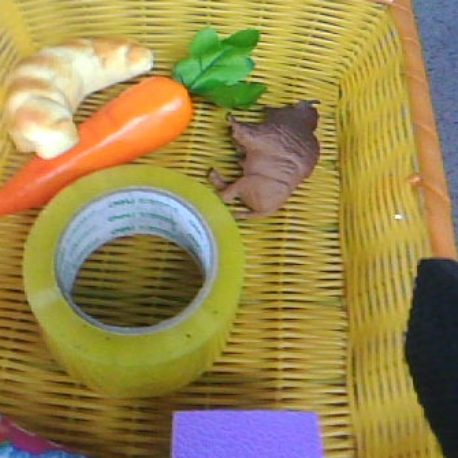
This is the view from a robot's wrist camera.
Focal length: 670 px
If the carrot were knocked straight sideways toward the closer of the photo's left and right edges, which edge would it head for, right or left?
left
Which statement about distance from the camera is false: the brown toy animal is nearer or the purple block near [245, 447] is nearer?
the brown toy animal is nearer
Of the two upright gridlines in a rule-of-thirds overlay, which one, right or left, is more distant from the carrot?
right
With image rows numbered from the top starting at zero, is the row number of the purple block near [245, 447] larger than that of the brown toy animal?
yes
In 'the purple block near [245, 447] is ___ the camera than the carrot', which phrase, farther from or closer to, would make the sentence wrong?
farther from
